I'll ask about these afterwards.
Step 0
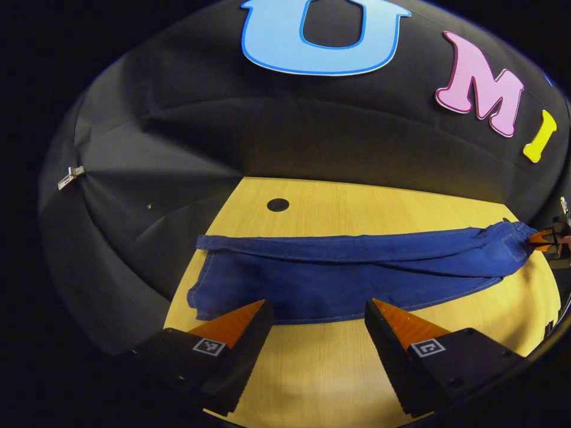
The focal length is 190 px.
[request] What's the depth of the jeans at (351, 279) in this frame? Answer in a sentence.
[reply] From where the picture was taken, the jeans at (351, 279) are about 28 centimetres away.
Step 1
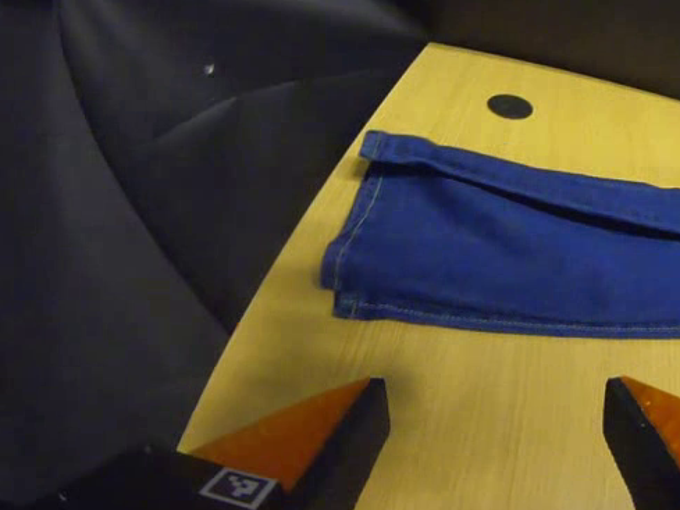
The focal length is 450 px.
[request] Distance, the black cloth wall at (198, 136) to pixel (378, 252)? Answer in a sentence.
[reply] The actual distance between the black cloth wall at (198, 136) and pixel (378, 252) is close to 36 centimetres.
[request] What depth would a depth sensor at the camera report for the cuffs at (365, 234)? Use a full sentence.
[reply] The camera's distance to the cuffs at (365, 234) comes out to 35 centimetres.
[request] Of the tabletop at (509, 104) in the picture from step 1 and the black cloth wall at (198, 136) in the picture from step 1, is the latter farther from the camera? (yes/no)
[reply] yes
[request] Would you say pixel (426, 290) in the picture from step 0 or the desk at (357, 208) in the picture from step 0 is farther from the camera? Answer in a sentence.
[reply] Comparing how far pixel (426, 290) in the picture from step 0 and the desk at (357, 208) in the picture from step 0 are from the camera, the farther is the desk at (357, 208) in the picture from step 0.
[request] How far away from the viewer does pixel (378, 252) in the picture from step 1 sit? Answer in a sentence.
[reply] The camera is separated from pixel (378, 252) in the picture from step 1 by 33 centimetres.
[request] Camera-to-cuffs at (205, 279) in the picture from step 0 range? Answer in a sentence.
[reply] The depth of the cuffs at (205, 279) in the picture from step 0 is 29 centimetres.
